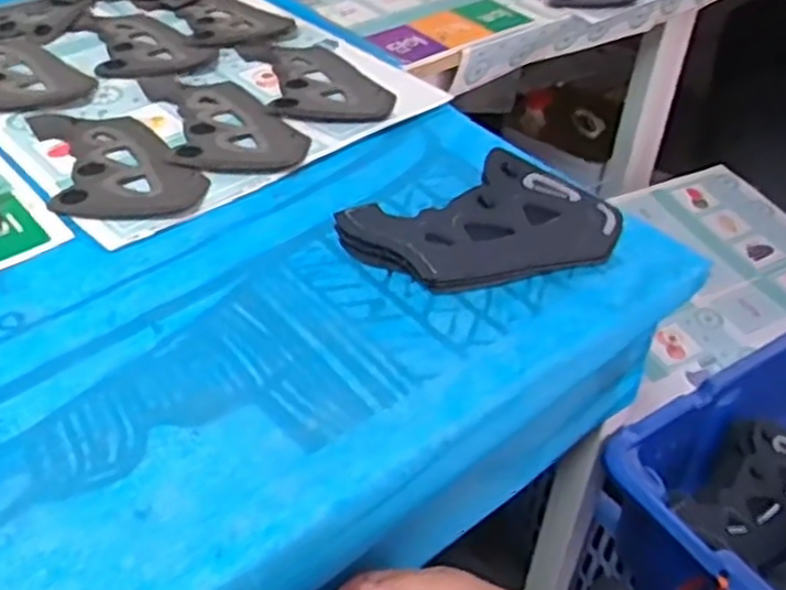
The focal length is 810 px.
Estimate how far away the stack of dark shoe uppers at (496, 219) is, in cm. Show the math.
Edges: (350, 254), (605, 201)
Physical size ≈ 20.4 cm
Apparent size = √((605 - 350)² + (254 - 201)²) = 260 px
Depth = focal length · physical size / apparent size = 810 · 20.4 / 260 = 63.6 cm
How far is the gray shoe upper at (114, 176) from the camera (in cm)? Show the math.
Edges: (26, 118), (209, 185)
Physical size ≈ 17.2 cm
Apparent size = √((209 - 26)² + (185 - 118)²) = 195 px
Depth = focal length · physical size / apparent size = 810 · 17.2 / 195 = 71.4 cm
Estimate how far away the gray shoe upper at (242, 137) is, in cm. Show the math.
Edges: (139, 80), (306, 155)
Physical size ≈ 17.4 cm
Apparent size = √((306 - 139)² + (155 - 80)²) = 183 px
Depth = focal length · physical size / apparent size = 810 · 17.4 / 183 = 77.0 cm
